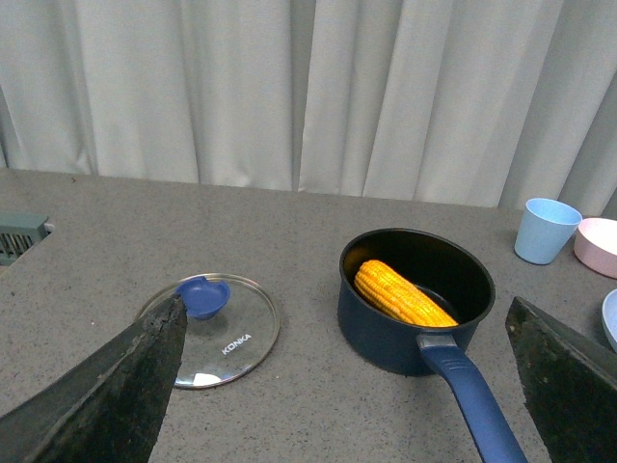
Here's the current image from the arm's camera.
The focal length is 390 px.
How far do the arm's fingertips sit from the lid at pixel (x=229, y=341)?
[a] 14 in
[b] 36 in
[c] 23 in
[d] 9 in
[a]
fingers to the pot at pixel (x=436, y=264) how far
[a] 17 in
[b] 12 in
[a]
What depth would a depth sensor at the camera report for the corn?
[a] 17 in
[b] 12 in
[a]
What direction, left or right, puts the gripper in line with the corn?
[a] left
[b] right
[b]
